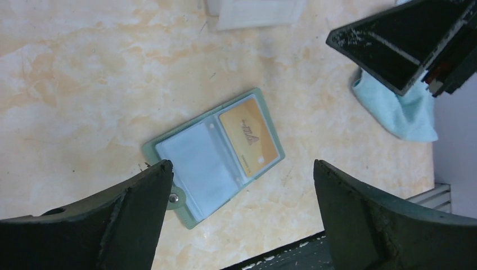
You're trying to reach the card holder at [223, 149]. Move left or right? left
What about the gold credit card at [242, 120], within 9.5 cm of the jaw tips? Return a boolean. false
